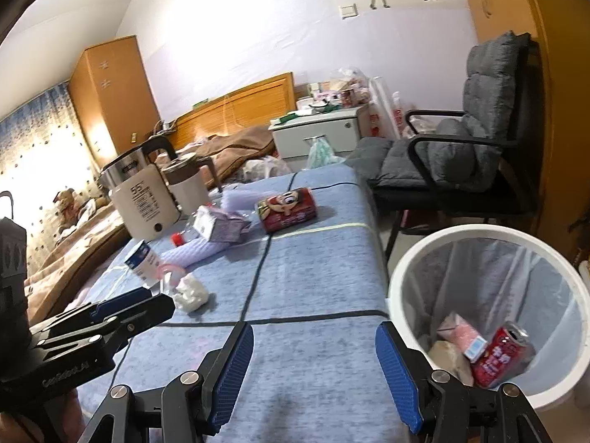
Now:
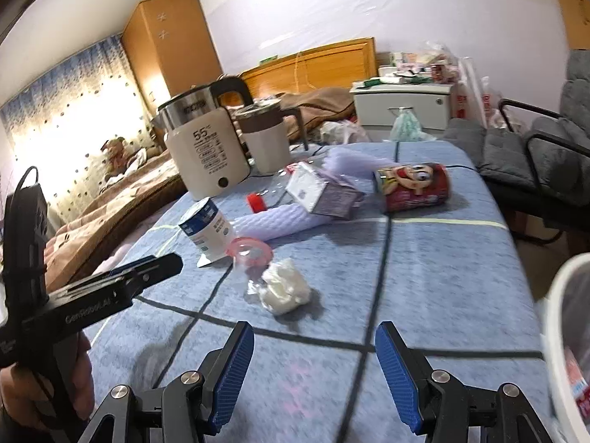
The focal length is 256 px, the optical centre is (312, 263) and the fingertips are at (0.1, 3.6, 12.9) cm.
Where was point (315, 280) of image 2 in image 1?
[214, 287]
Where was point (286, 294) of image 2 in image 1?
[191, 296]
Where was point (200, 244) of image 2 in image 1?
[140, 275]
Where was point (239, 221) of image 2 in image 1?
[164, 254]
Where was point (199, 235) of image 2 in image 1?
[138, 268]
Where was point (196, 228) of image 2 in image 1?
[136, 263]
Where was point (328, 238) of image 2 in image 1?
[226, 258]
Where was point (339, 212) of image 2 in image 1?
[231, 238]
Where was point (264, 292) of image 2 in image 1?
[175, 296]
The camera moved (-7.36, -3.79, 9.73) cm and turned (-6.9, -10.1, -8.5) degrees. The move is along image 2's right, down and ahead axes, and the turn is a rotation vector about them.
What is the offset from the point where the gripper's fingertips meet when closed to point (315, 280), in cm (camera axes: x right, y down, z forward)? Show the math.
In image 1: (214, 287)
Lens distortion: too large to triangulate
Estimated depth ~ 23.5 cm
Right of the camera = (x - centre x) * depth / focal length = (315 - 312) * 23.5 / 256 = 0.3 cm
Down from the camera = (y - centre y) * depth / focal length = (280 - 263) * 23.5 / 256 = 1.6 cm
From the fingertips = (right, down, depth) - fingertips = (0.3, 1.6, 23.5) - (0.1, 3.6, 12.9) = (0.2, -2.0, 10.6) cm
Between the fingers? no
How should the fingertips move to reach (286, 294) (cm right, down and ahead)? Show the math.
In image 1: (191, 296)
Lens distortion: too large to triangulate
Estimated depth ~ 20.1 cm
Right of the camera = (x - centre x) * depth / focal length = (286 - 312) * 20.1 / 256 = -2.0 cm
Down from the camera = (y - centre y) * depth / focal length = (294 - 263) * 20.1 / 256 = 2.4 cm
From the fingertips = (right, down, depth) - fingertips = (-2.0, 2.4, 20.1) - (0.1, 3.6, 12.9) = (-2.1, -1.2, 7.2) cm
Between the fingers? no
